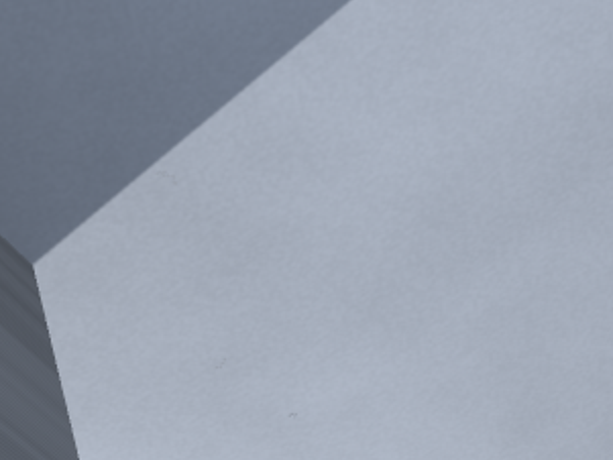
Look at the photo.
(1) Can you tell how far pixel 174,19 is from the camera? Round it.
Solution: 14 cm
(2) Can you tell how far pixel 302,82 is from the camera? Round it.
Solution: 15 cm
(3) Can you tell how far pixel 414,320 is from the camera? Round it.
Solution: 18 cm
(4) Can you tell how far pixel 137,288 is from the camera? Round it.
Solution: 16 cm
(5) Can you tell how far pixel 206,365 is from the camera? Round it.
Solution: 17 cm
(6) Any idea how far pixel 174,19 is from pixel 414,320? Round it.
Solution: 6 cm
